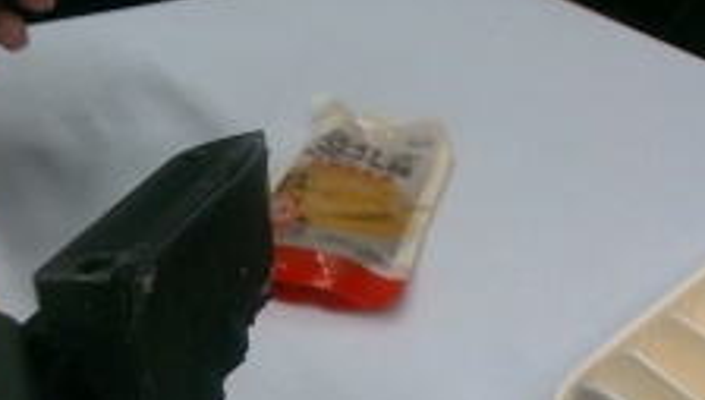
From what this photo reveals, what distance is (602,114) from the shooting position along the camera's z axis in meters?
0.449

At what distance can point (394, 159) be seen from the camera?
0.393 metres

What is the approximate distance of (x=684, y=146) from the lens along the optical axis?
41.5cm

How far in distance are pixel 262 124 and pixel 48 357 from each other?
0.382 meters

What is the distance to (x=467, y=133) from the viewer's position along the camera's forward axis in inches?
17.07

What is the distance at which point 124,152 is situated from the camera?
427mm

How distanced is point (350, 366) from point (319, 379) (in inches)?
0.53

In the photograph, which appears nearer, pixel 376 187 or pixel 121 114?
pixel 376 187

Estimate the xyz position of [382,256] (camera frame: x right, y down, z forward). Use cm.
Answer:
(1.5, 2.6, 32.6)

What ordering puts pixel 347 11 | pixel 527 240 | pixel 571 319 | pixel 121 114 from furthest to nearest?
pixel 347 11
pixel 121 114
pixel 527 240
pixel 571 319

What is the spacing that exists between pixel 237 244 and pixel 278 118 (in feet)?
1.222

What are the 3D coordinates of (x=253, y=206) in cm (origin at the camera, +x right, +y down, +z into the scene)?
(-1.2, 0.1, 9.1)

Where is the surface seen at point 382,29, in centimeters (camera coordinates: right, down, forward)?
(2.6, -14.2, 56.8)

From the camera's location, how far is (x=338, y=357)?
29.7 cm

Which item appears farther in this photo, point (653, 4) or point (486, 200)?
point (653, 4)

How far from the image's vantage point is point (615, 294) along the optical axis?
12.39 inches

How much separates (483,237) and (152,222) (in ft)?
0.955

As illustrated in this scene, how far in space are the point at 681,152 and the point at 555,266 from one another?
0.488 feet

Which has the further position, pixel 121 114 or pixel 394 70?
pixel 394 70

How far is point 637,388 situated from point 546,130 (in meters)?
0.251

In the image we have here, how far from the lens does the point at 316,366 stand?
0.963 ft

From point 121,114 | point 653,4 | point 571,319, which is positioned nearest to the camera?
point 571,319

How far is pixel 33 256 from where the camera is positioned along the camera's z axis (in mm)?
356
